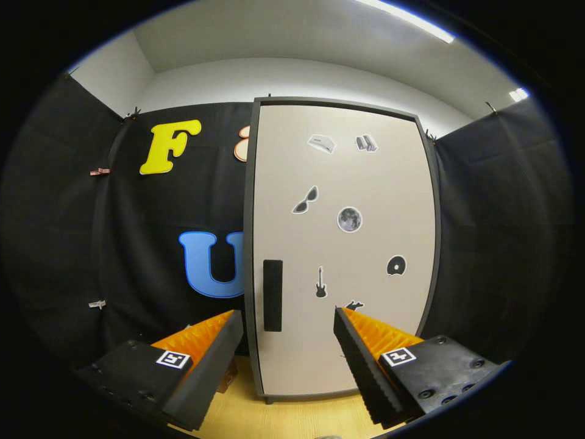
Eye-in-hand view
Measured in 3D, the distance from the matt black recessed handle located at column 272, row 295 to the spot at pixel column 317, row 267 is 8.9 centimetres.
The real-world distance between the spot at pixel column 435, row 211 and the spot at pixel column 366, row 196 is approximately 15.0 centimetres.
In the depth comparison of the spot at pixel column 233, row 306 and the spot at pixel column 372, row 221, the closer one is the spot at pixel column 372, row 221.
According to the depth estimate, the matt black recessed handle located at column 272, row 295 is 30.0 centimetres from the camera.
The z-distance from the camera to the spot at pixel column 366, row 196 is 31.8 centimetres.
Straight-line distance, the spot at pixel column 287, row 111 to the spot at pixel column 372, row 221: 28.3 centimetres.
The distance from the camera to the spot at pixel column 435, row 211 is 31.1 centimetres.
